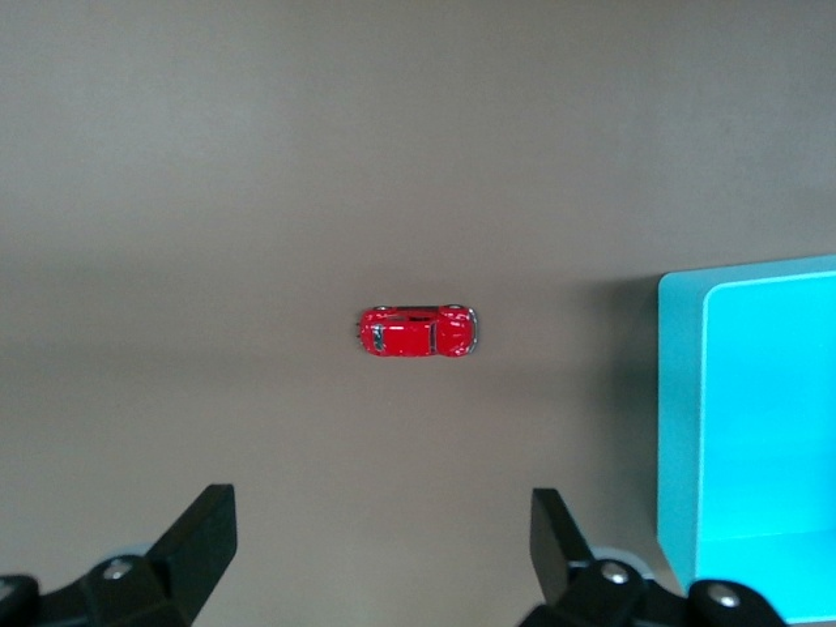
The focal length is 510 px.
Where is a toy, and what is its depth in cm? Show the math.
Pixel: (393, 332)
Endpoints: (359, 331), (476, 331)
Size in the image = 476 - 359 = 117 px
Actual size ~ 10.8 cm
Distance from the camera = focal length * actual size / size in the image = 510 * 10.8 / 117 = 47.1 cm
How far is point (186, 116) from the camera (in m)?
0.445
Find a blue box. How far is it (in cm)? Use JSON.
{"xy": [747, 332], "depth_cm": 48.8}
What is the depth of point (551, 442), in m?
0.521
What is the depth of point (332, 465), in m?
0.531
